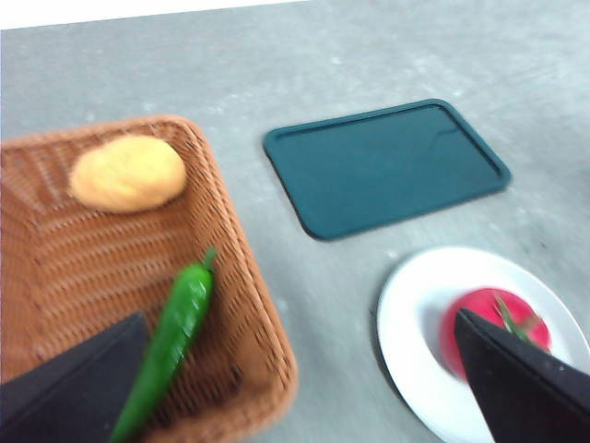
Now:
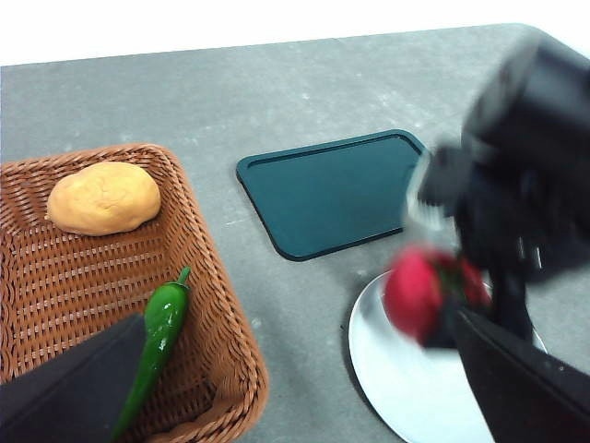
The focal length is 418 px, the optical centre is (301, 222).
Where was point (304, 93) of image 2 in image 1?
[335, 57]
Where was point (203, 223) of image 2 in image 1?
[229, 203]
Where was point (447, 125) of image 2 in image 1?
[489, 93]
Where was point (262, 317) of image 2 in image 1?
[289, 300]
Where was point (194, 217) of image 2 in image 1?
[220, 196]
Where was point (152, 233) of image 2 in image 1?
[178, 210]
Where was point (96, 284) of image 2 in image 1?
[122, 263]
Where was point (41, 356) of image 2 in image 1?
[68, 337]
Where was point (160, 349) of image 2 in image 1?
[187, 331]
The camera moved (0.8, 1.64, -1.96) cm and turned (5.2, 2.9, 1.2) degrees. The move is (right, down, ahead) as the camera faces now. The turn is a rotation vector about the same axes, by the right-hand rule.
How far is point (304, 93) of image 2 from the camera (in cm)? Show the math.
In image 1: (335, 57)
Lens distortion: small
Corrected for the turn = (335, 57) rotated by (-5.2, -2.9, -1.2) degrees = (310, 99)
Shift in x = 310 − 304 = 6 px, too small to triangulate
Depth by eye ≈ 66.9 cm
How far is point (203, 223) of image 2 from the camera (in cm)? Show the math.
In image 1: (229, 203)
Lens distortion: small
Corrected for the turn = (229, 203) rotated by (-5.2, -2.9, -1.2) degrees = (207, 243)
Shift in y = 243 − 223 = 20 px
Pixels from centre = 243 − 222 = 21 px
Depth = (focal length × move down − pixels from centre × move ahead) ÷ shift = (418 × 1.64 − 21 × (-1.96)) ÷ 20 = (685.52 − (-41.16)) ÷ 20 = 726.68 ÷ 20 = 36.3 cm
